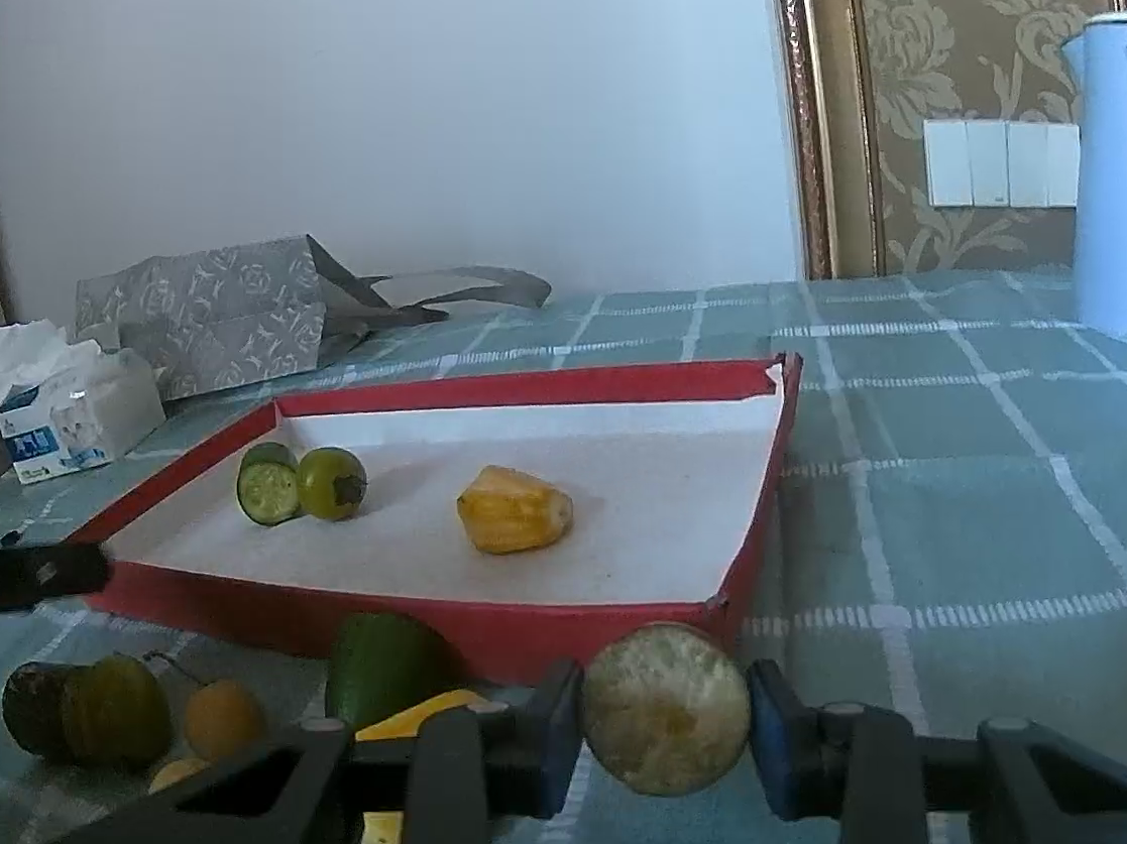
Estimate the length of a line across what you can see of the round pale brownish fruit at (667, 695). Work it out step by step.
Physical size ≈ 3.0 cm
Endpoints: (667, 625), (667, 797)
Apparent size = 797 − 625 = 172 px
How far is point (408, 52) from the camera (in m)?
0.714
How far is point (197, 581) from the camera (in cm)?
23.2
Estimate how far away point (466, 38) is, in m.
0.706
